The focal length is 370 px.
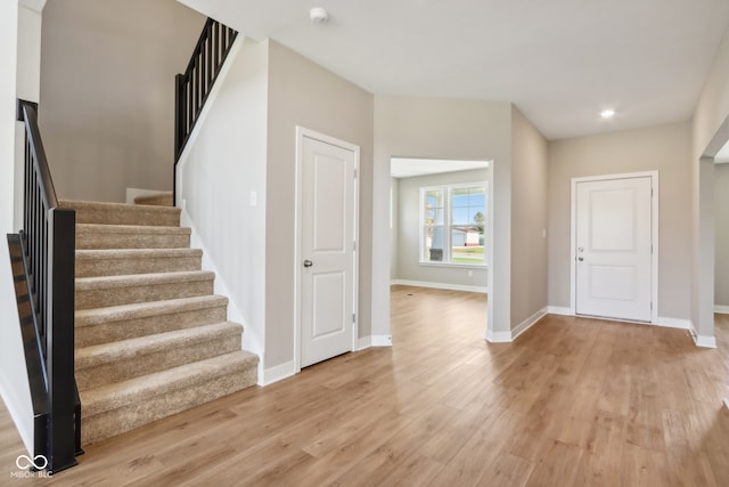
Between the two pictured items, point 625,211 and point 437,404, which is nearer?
point 437,404

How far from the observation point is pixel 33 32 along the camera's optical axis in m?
2.54

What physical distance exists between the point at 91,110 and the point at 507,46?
175 inches

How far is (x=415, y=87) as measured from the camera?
12.5 feet

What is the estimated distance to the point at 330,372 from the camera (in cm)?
316

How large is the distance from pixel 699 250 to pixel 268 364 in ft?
15.0

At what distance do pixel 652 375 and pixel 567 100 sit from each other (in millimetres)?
2873

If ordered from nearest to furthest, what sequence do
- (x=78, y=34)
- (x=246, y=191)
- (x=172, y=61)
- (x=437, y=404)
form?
(x=437, y=404)
(x=246, y=191)
(x=78, y=34)
(x=172, y=61)

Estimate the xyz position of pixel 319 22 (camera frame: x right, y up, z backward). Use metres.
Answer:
(-0.32, 1.58, -2.66)

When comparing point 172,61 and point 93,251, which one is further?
point 172,61

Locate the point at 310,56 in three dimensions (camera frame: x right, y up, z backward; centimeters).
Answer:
(-46, 160, -319)

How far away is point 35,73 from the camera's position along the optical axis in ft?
8.37

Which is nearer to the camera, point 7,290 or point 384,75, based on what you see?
point 7,290

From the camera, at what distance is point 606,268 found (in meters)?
5.30

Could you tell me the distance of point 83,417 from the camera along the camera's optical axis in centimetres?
197

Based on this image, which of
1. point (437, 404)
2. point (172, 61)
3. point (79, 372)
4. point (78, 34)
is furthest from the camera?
point (172, 61)

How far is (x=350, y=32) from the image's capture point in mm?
2820

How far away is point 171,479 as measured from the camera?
68.8 inches

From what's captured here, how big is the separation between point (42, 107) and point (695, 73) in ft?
21.1

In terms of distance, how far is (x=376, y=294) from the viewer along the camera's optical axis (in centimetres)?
397

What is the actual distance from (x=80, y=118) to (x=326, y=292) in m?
3.47

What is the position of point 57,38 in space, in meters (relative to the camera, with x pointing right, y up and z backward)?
(-3.30, 2.20, -4.00)

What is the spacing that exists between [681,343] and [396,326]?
3162 mm
